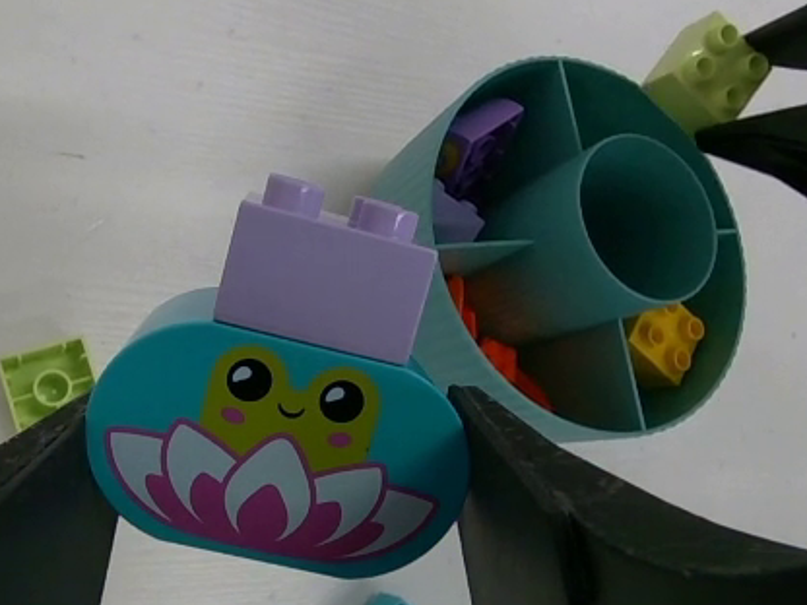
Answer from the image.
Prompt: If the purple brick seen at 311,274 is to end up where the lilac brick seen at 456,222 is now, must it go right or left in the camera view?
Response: Right.

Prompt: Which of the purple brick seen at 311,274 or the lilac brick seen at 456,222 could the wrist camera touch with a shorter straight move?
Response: The purple brick.

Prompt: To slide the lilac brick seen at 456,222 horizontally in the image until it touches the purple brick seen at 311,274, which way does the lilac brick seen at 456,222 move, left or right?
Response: Left.

